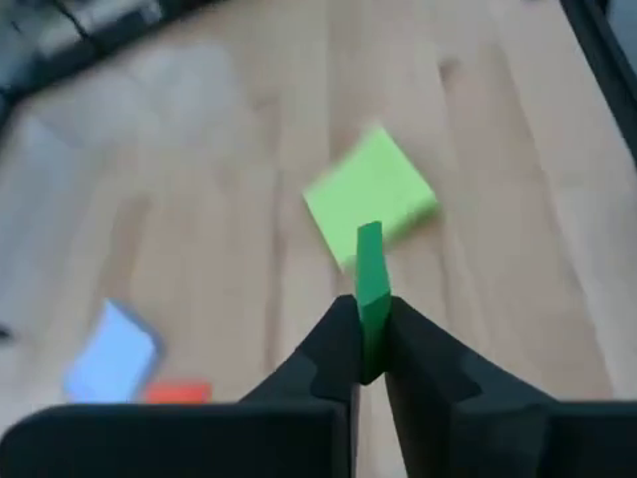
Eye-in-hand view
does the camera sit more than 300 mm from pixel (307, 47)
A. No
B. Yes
B
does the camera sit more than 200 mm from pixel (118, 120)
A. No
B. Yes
B
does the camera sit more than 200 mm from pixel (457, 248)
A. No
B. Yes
B
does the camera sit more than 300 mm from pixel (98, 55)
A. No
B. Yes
B
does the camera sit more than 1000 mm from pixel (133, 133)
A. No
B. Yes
A
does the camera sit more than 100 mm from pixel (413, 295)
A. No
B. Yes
B
